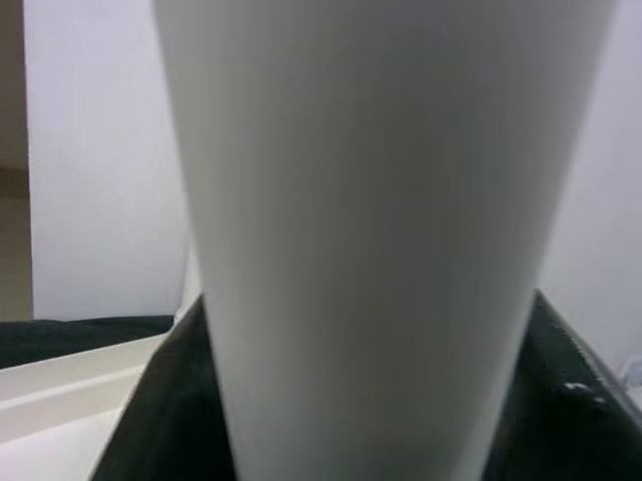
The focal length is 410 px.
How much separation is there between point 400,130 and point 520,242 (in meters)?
0.026

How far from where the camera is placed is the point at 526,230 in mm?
61

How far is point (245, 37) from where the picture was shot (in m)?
0.052

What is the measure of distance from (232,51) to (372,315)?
4.1cm

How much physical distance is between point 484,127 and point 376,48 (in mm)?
17

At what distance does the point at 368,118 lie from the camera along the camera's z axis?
0.051 metres

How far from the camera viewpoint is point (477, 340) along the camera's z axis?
6.3 centimetres

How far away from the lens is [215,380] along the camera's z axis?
2.67 inches

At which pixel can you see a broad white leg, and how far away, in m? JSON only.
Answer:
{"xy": [382, 229], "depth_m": 0.055}

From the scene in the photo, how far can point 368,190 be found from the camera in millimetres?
53

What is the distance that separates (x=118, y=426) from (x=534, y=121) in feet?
0.242

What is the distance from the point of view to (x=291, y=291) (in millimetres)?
60

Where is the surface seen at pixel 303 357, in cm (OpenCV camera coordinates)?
(-0.3, 1.8, 6.4)

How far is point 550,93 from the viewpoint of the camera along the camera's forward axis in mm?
57

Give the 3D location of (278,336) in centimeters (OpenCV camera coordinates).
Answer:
(-0.7, 1.5, 6.4)
